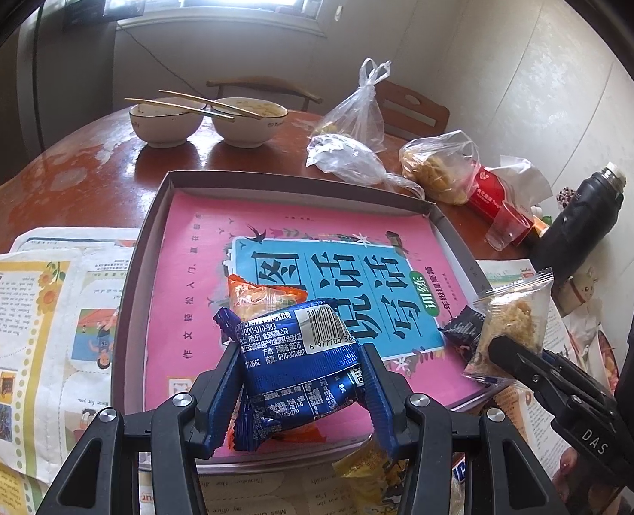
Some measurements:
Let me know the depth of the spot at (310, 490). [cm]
~10.8 centimetres
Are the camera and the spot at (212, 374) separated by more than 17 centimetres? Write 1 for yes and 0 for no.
0
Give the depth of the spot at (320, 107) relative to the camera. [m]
~1.144 metres
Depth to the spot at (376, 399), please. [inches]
~3.3 inches
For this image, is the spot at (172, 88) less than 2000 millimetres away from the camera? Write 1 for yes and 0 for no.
1
